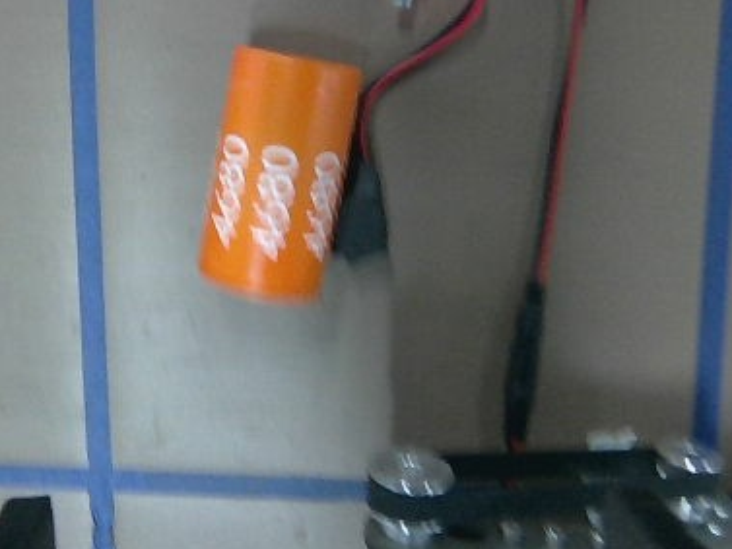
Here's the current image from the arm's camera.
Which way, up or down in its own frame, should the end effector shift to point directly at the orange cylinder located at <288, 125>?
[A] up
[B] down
A
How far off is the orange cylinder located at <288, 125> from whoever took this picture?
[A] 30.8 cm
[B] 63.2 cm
A
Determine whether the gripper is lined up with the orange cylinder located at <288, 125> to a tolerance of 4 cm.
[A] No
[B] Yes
A
